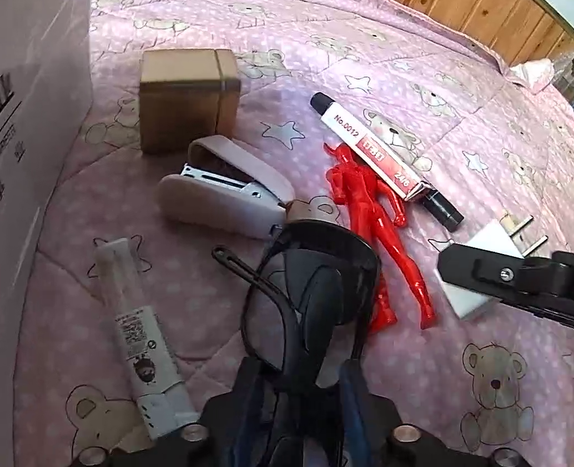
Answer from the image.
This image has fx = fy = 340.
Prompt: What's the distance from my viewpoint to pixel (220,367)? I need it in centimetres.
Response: 12.0 cm

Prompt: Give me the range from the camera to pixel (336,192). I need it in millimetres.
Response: 186 mm

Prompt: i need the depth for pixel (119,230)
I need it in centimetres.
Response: 14.5 cm

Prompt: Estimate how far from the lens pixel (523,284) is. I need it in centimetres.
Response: 10.5 cm

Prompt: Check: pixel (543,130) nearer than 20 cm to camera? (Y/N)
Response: N

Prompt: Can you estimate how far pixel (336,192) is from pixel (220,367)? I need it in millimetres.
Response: 111 mm

